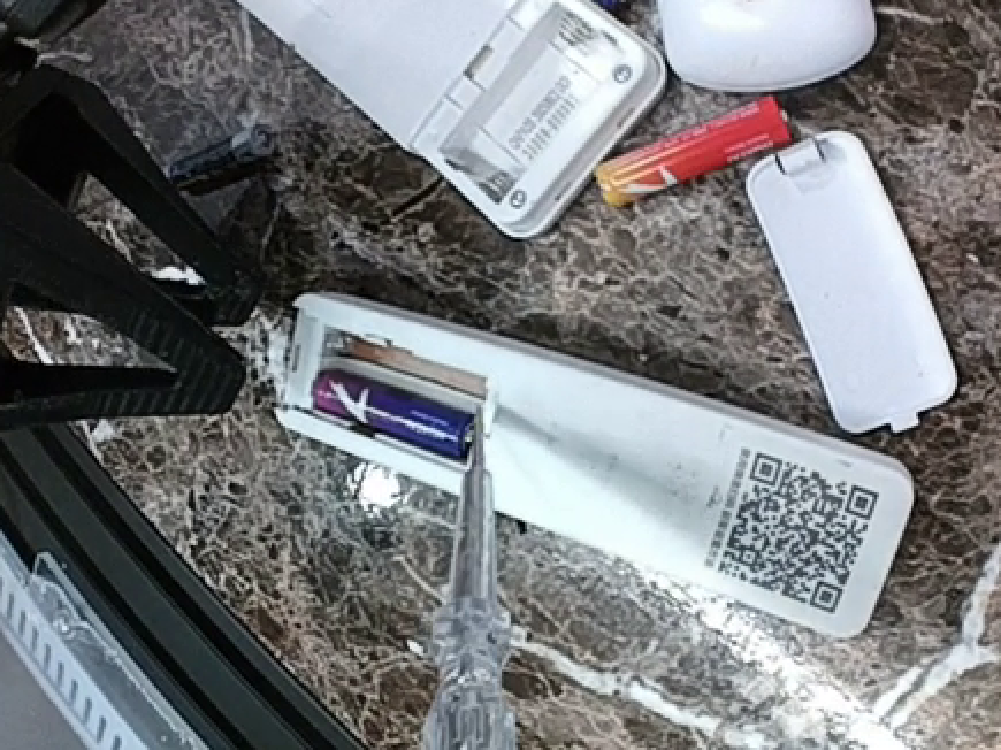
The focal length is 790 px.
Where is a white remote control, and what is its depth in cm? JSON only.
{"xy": [666, 484], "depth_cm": 15.2}
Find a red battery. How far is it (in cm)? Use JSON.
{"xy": [691, 150], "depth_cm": 15.2}
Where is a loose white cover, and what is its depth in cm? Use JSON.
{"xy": [854, 277], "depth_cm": 14.5}
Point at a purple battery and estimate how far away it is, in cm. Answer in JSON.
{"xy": [394, 412], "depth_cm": 18.1}
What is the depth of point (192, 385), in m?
0.17
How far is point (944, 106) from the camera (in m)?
0.13
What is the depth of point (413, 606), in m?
0.21
